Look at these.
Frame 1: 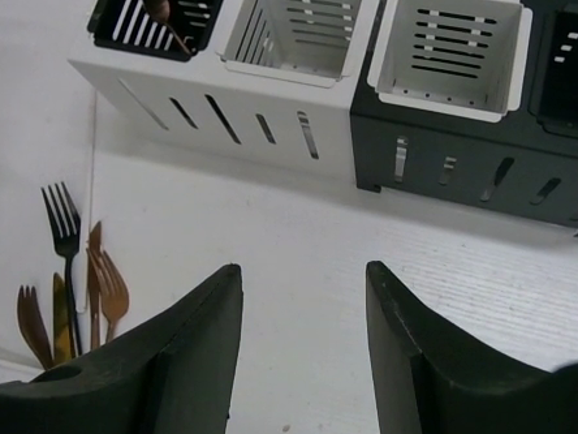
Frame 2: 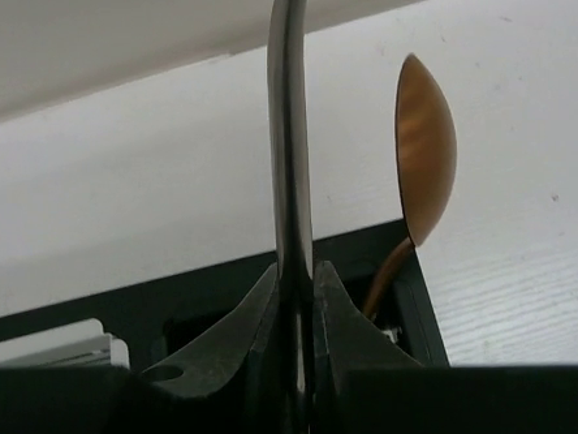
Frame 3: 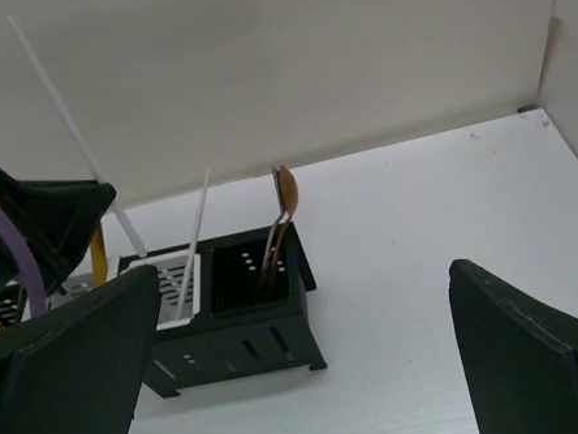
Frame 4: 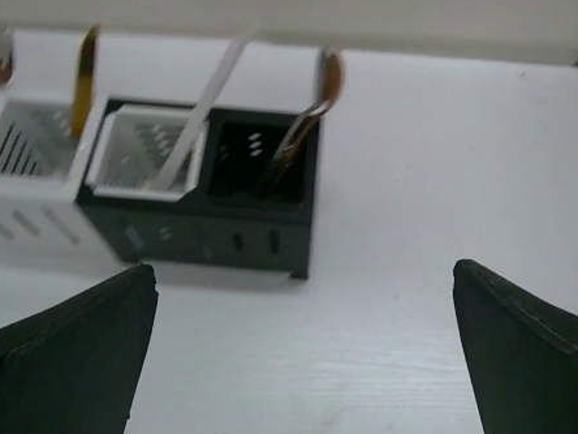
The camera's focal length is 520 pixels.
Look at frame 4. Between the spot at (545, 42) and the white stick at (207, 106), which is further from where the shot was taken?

spot at (545, 42)

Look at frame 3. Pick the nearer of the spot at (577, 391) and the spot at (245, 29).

spot at (577, 391)

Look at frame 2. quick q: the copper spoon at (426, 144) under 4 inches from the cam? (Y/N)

N

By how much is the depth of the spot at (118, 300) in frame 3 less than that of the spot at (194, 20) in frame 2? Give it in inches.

9.2

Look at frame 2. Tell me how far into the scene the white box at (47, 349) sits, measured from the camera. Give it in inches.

6.9

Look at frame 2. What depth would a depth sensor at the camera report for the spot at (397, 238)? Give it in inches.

6.5

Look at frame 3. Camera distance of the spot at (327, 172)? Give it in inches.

28.9

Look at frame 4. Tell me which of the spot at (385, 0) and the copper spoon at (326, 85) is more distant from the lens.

spot at (385, 0)

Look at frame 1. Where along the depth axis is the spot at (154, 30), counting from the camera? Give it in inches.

15.2

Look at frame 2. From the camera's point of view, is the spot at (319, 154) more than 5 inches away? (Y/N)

Y

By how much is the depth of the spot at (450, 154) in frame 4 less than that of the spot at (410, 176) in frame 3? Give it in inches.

4.6

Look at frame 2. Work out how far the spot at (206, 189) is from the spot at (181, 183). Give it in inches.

0.7

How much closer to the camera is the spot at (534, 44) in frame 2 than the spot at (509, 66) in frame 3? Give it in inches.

13.8

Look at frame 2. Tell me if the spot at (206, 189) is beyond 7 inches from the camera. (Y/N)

Y

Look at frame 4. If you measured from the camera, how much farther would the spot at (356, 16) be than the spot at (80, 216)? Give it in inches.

7.3

